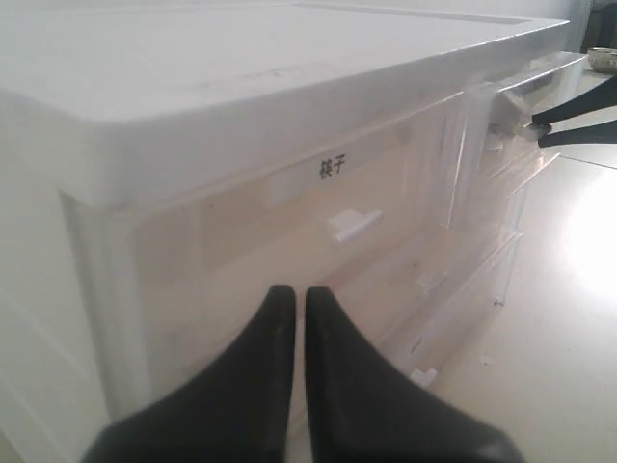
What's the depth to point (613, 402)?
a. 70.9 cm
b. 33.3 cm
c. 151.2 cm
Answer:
b.
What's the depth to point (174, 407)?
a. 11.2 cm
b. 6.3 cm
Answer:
b.
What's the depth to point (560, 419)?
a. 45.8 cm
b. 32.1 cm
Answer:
b.
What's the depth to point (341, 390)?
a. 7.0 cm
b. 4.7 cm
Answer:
a.
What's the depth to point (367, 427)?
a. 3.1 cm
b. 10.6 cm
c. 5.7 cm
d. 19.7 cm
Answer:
c.
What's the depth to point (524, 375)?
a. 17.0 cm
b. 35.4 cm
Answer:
b.
